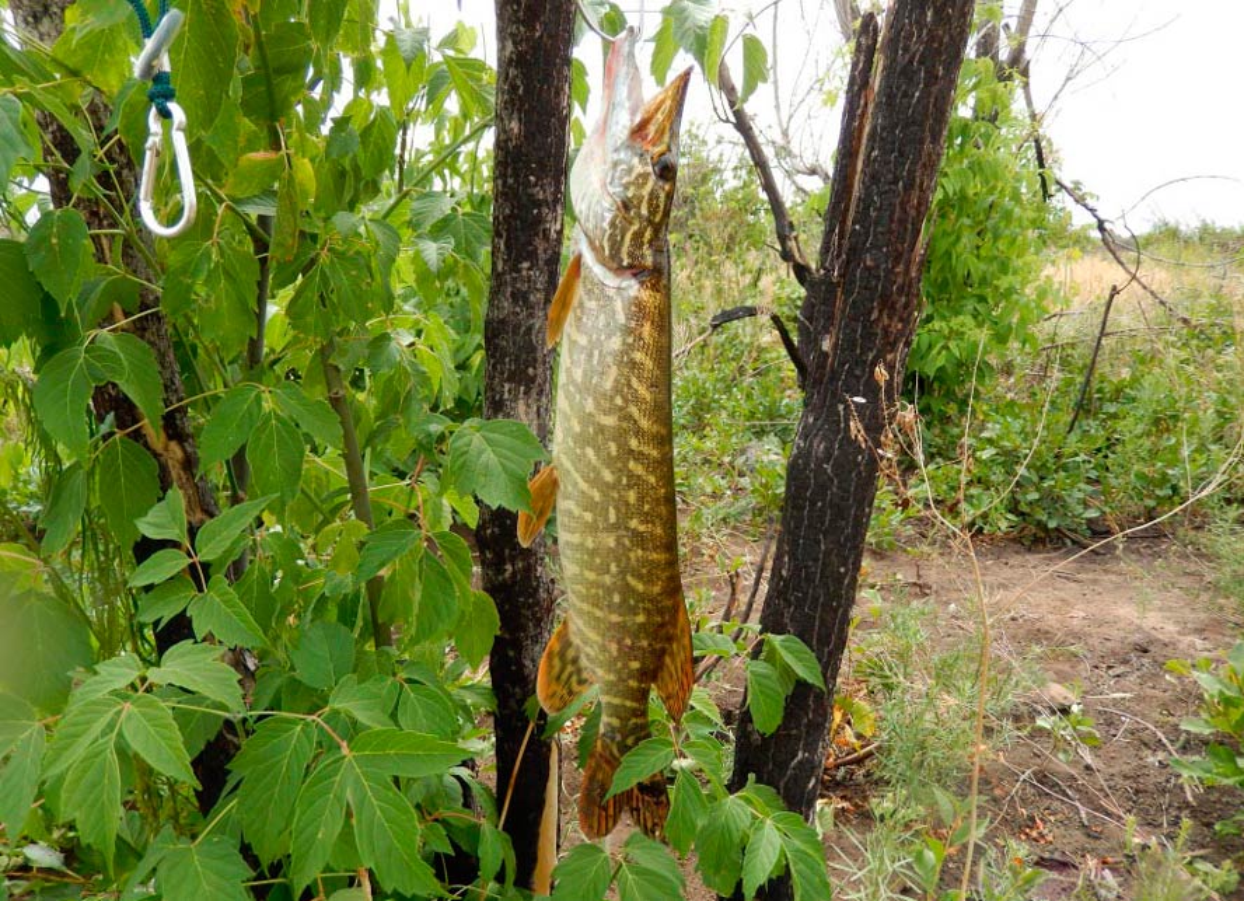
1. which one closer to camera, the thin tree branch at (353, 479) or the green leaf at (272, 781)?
green leaf
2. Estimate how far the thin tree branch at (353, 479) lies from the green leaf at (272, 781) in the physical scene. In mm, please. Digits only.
291
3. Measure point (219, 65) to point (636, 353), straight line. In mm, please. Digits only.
303
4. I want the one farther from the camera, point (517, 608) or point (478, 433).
point (517, 608)
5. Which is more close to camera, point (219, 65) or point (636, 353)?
point (219, 65)
